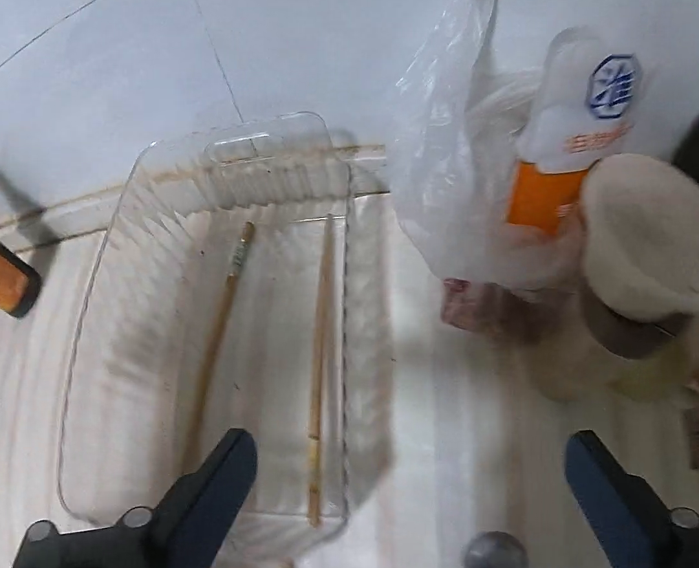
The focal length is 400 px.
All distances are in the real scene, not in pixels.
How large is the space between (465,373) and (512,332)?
4.5 centimetres

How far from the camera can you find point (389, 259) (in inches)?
12.09

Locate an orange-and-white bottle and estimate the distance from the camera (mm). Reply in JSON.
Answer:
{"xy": [575, 141], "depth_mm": 180}

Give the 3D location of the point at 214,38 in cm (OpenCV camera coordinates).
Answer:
(-9.4, -16.2, 21.7)

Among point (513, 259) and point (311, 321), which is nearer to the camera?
point (513, 259)

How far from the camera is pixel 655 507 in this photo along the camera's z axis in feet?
0.18

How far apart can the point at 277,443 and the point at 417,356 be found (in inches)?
4.50

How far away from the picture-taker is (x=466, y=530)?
8.24 inches

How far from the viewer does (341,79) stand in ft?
0.81

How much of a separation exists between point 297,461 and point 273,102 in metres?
0.25

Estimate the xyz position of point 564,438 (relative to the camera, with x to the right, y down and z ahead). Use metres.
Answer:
(0.142, 0.103, 0.225)

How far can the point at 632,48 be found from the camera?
7.01 inches

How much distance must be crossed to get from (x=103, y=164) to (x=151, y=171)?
55 millimetres

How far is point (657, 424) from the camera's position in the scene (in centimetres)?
21.3

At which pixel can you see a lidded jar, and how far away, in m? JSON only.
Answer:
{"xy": [652, 244], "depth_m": 0.110}

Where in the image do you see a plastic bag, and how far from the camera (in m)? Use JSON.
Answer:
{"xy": [451, 167], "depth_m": 0.188}

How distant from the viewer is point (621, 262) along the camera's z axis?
0.370 feet

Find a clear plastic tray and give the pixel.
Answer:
[114,284]

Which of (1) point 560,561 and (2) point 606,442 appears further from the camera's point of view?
(2) point 606,442

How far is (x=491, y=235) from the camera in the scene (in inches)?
8.35
